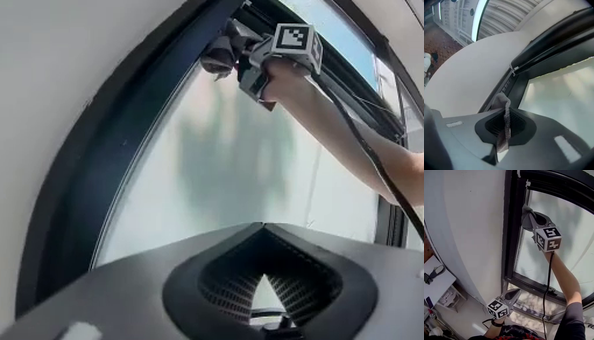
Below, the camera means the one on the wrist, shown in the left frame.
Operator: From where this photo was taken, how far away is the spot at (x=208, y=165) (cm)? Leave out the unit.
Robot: 37.1
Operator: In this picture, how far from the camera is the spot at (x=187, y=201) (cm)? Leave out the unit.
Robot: 35.4
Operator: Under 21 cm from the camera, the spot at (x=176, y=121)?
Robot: No
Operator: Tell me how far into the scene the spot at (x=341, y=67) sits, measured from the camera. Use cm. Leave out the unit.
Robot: 38.3
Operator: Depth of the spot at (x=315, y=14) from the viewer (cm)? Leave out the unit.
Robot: 54.5
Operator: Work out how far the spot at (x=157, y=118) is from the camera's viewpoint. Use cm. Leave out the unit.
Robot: 27.8
